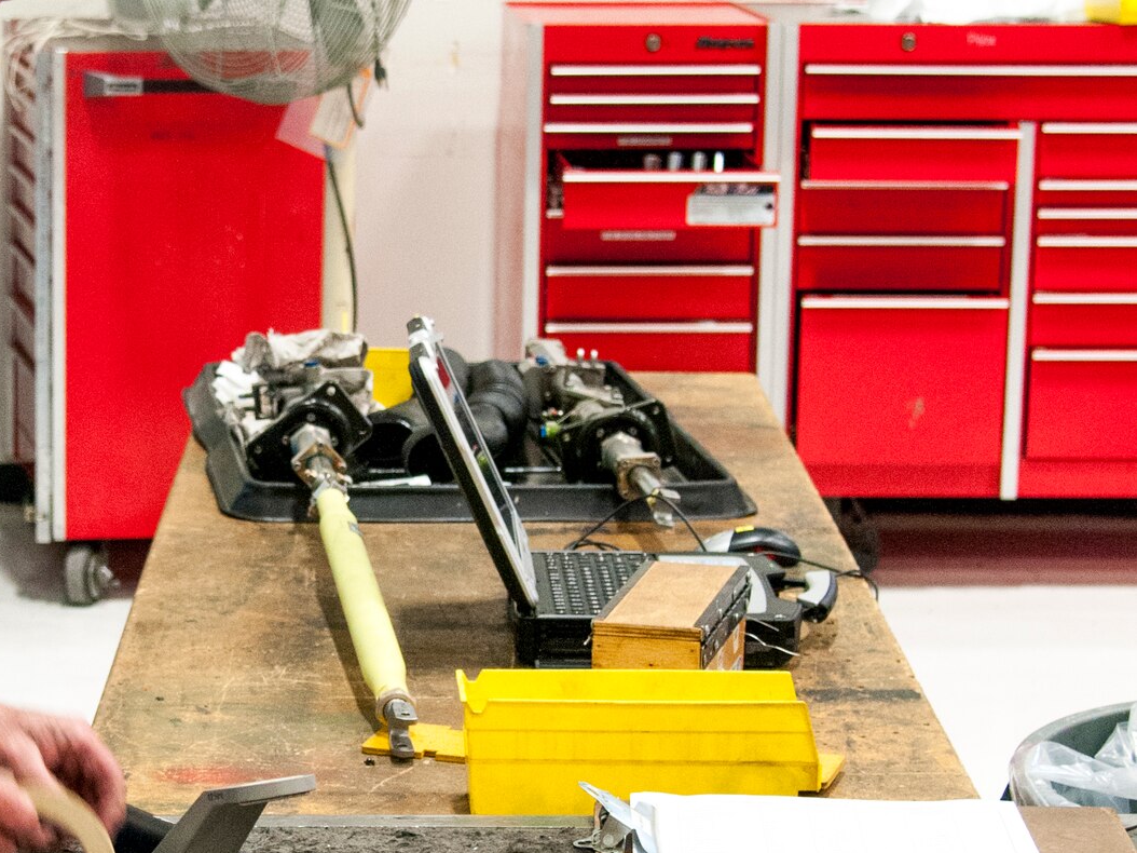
the white paper at 839,840 camera depth: 8 ft
the yellow plastic bin at 634,736 longest dimension: 1 ft
camera range to the laptop computer: 10 ft
